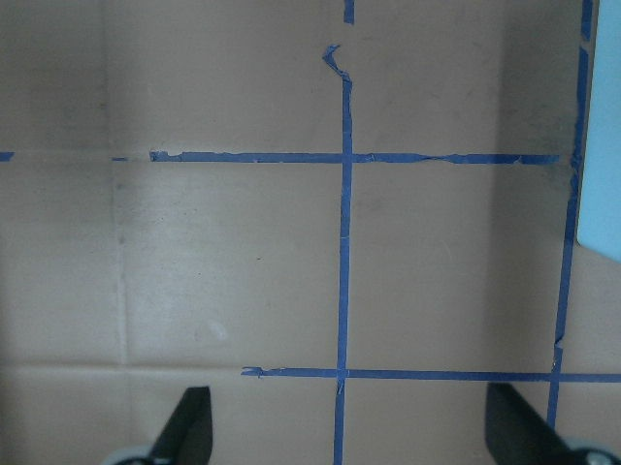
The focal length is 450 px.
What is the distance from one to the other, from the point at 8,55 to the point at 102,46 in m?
0.102

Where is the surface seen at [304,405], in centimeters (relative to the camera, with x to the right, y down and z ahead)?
(-1.4, 20.2, 51.3)

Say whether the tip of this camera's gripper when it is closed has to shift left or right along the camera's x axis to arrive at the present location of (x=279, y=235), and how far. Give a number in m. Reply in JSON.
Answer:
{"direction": "left", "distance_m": 0.050}

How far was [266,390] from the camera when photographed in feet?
1.678

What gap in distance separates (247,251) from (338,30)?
24.8cm

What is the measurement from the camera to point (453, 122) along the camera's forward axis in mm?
463

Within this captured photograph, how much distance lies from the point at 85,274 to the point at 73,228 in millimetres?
53

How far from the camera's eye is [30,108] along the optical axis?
47.2 cm

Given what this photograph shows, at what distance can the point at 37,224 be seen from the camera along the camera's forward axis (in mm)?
490

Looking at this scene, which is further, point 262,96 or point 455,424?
point 455,424

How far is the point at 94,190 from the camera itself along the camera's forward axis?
48.3cm

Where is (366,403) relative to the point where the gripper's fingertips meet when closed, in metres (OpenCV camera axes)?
(0.046, 0.139, 0.351)

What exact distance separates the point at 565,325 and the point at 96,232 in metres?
0.524

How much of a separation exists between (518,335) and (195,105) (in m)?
0.429

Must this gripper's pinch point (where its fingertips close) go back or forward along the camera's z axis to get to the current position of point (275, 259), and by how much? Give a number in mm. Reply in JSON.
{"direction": "forward", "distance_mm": 330}

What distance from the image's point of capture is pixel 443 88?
45.8cm

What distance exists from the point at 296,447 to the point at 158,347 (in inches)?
7.74

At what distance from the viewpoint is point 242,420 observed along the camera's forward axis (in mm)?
518

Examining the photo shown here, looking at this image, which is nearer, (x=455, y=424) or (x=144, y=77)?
(x=144, y=77)

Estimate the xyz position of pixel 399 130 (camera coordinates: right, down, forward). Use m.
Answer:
(0.086, -0.103, 0.466)

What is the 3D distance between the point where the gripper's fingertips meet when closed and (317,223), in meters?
0.329

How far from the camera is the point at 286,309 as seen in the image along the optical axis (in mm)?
497

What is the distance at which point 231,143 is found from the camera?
1.550 feet

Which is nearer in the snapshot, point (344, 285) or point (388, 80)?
point (388, 80)

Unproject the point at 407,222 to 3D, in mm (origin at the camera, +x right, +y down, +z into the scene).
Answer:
(97, -8, 479)
